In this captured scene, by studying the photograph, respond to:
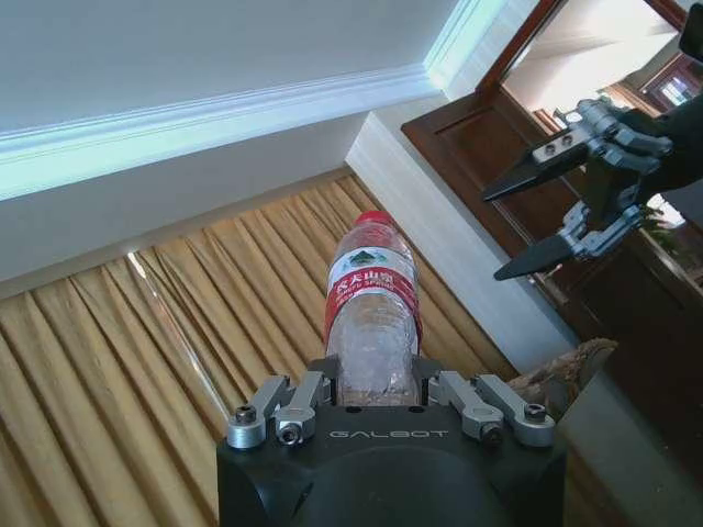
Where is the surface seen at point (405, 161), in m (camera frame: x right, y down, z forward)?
(0.300, -0.615, 2.477)

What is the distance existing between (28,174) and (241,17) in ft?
3.32

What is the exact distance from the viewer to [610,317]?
2.11 metres

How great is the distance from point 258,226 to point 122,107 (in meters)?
1.18

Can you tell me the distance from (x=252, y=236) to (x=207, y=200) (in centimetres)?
51.7

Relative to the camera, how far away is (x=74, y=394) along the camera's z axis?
195.4 cm

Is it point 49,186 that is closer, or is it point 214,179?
point 49,186

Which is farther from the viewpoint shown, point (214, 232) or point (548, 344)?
point (214, 232)

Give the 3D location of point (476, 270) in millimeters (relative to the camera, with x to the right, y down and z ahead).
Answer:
(687, 8, 2423)

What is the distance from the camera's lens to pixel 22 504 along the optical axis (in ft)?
5.61

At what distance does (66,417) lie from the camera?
6.240ft

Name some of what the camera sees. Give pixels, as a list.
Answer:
- bottle [371, 313]

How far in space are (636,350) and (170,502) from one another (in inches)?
89.35

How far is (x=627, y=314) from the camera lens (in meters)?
2.13

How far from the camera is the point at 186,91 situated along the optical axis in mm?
1922

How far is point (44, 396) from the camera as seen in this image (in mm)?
1912

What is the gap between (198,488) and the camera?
77.28 inches

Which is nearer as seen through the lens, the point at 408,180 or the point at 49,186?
the point at 49,186
